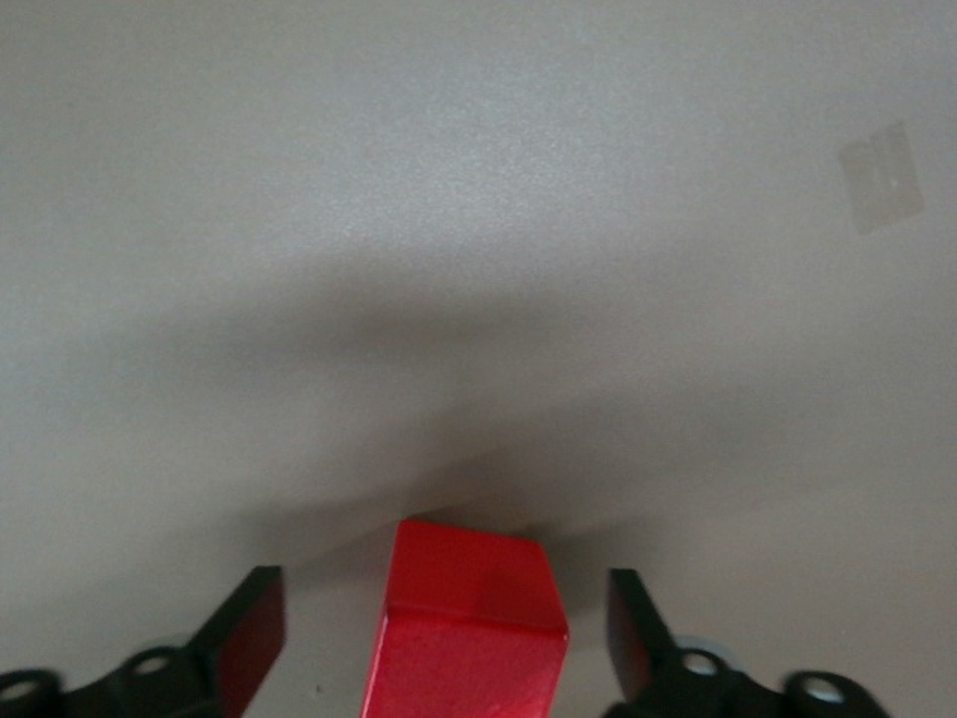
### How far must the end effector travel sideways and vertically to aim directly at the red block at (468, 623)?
7mm to the right, 2mm down.

